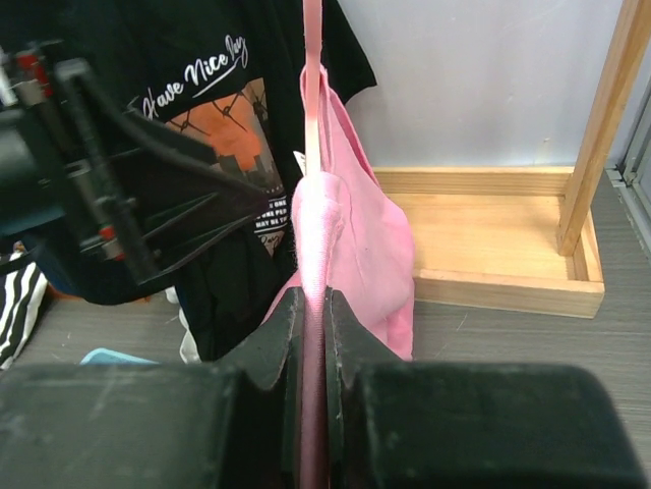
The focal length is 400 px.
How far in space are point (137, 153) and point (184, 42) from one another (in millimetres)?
270

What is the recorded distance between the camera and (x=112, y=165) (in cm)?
16.9

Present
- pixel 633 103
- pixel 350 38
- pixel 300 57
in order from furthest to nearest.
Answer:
pixel 633 103
pixel 350 38
pixel 300 57

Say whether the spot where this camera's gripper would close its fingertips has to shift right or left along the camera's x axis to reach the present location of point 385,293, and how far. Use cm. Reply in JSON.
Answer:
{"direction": "right", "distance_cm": 4.2}

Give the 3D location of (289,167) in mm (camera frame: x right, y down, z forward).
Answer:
(-39, -104, 514)

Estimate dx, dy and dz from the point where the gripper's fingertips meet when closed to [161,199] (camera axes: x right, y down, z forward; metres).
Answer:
(-0.075, -0.042, 0.044)

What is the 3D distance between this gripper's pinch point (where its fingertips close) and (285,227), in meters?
0.363

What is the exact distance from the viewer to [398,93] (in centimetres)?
66.9

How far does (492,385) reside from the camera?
0.033 meters

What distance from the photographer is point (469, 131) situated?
697 mm

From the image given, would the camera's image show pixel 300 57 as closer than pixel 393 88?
Yes

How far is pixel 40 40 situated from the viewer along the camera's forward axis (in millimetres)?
301

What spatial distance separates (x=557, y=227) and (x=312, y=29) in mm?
549

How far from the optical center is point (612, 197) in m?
0.612

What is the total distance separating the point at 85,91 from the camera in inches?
5.81

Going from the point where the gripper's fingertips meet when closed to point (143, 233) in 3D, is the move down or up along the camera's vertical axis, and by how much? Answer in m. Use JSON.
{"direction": "up", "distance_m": 0.025}

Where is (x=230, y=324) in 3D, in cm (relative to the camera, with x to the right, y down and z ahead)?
(-10.9, 9.1, 48.4)

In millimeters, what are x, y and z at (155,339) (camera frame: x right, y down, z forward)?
(-253, 139, 610)

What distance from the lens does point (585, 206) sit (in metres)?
0.474

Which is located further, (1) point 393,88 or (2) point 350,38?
(1) point 393,88

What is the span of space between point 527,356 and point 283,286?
0.998ft

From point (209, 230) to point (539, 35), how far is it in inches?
23.23

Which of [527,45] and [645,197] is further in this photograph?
[645,197]

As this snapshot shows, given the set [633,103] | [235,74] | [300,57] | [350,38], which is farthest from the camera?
[633,103]

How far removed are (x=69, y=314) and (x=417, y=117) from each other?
0.696 m

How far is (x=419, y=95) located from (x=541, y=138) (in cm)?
22.5

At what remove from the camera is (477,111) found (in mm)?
667
